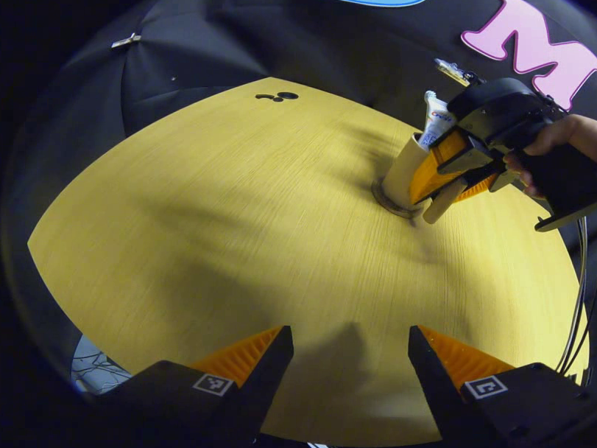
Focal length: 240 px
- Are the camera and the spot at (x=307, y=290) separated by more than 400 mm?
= no
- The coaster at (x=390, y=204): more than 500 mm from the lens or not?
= no
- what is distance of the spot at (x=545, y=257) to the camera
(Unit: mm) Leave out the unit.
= 318
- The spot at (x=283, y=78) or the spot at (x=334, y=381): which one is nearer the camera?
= spot at (x=334, y=381)
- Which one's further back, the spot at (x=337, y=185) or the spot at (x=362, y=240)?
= spot at (x=337, y=185)
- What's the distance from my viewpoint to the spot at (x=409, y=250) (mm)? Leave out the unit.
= 267
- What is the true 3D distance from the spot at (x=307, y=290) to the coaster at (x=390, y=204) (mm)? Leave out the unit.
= 179
